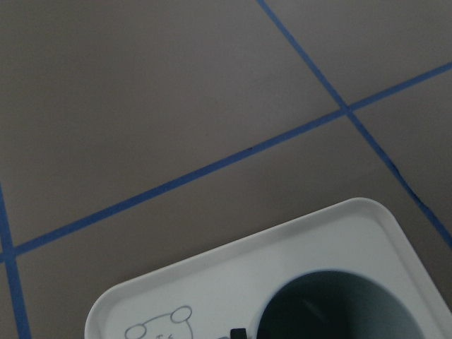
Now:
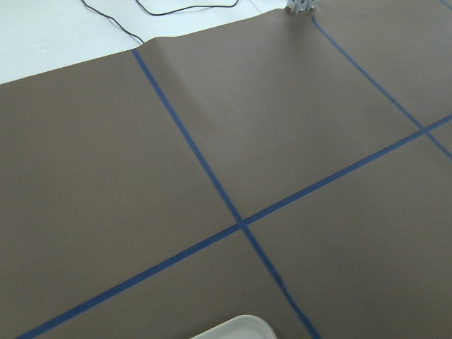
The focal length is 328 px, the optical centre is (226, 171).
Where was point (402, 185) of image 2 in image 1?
out of view
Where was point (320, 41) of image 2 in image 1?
out of view
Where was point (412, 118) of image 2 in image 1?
out of view
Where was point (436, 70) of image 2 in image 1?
out of view
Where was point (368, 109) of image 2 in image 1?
out of view
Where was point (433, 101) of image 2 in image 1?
out of view
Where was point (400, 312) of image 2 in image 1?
out of view
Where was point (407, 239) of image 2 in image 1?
out of view
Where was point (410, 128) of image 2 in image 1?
out of view
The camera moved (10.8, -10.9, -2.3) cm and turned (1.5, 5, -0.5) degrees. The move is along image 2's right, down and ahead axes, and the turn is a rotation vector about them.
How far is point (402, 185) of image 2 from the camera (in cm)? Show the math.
Same point in image 1: out of view, so can't triangulate
Depth ≈ 55.1 cm
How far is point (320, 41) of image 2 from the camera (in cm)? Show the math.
Same point in image 1: out of view, so can't triangulate
Depth ≈ 71.1 cm
